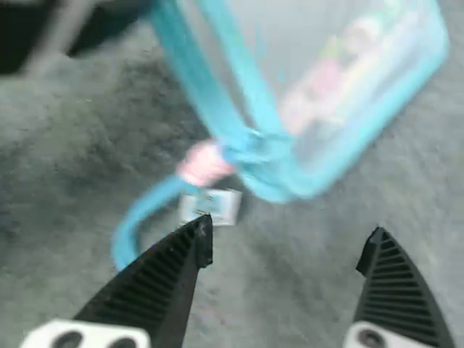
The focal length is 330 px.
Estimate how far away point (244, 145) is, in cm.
15.2
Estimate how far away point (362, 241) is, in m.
0.23
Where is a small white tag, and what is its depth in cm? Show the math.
Position in the image: (211, 206)
Endpoints: (179, 206), (238, 208)
Size in the image = √((238 - 179)² + (208 - 206)²) = 59 px
Physical size ≈ 3.8 cm
Distance = focal length × physical size / size in the image = 330 × 3.8 / 59 = 21.3 cm
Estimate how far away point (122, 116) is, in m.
0.20
